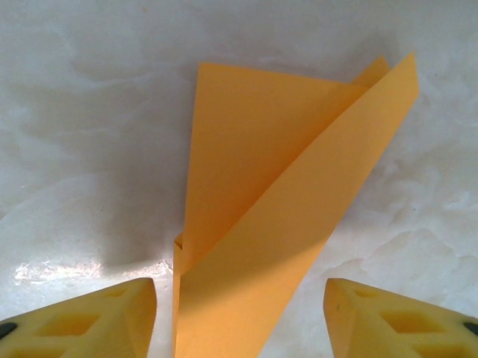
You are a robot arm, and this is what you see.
The side-to-side move that centers the gripper on the orange paper plane at [261, 216] is 6 mm to the right.
Measured along the approach axis, the fingertips are short of the orange paper plane at [261, 216] by 7 mm.
The up/down offset of the orange paper plane at [261, 216] from the tool axis, in the gripper's frame, is 24 mm up.
